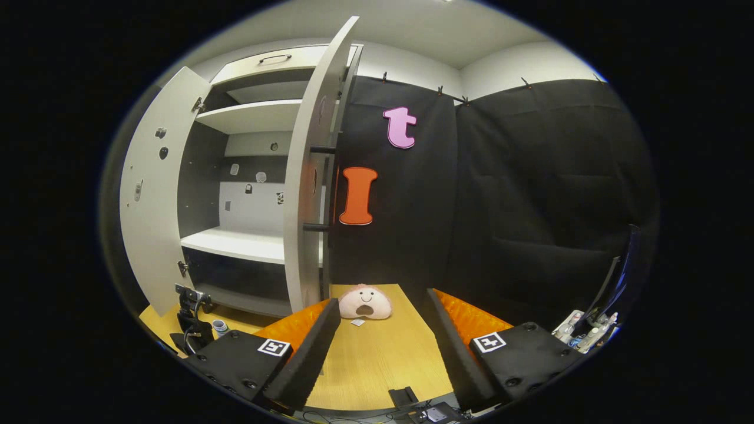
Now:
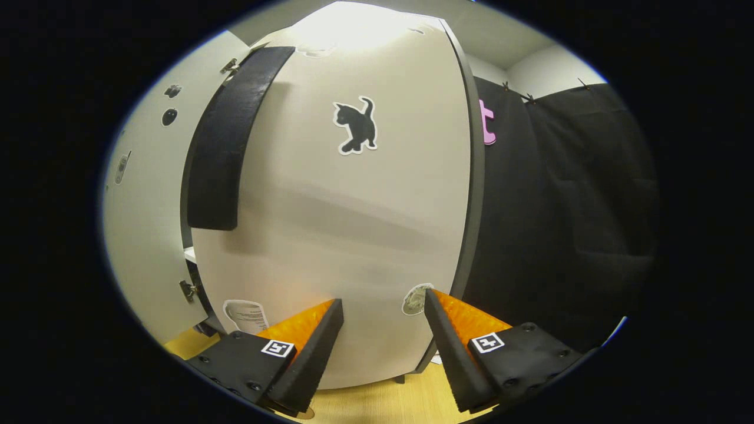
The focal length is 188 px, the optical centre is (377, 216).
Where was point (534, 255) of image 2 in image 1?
[449, 244]
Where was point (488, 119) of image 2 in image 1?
[409, 125]
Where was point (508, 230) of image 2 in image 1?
[418, 223]
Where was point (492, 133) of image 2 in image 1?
[411, 137]
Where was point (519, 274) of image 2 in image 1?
[435, 259]
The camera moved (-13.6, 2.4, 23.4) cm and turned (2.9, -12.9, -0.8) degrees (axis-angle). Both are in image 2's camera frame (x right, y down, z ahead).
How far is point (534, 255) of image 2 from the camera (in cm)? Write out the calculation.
Match in image 1: (449, 244)
Lens distortion: too large to triangulate
Depth by eye ≈ 67.1 cm
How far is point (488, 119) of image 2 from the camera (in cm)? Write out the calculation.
Match in image 1: (409, 125)
Lens distortion: too large to triangulate
Depth by eye ≈ 65.0 cm
